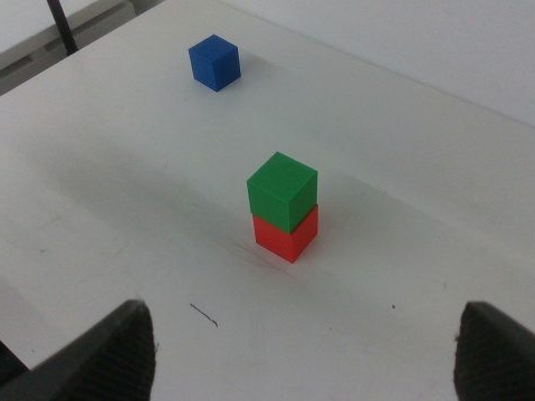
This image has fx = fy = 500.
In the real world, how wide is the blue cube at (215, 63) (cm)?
Width-wise, the blue cube at (215, 63) comes in at 7.6 cm.

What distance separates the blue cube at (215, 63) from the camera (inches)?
The estimated depth of the blue cube at (215, 63) from the camera is 27.8 in.

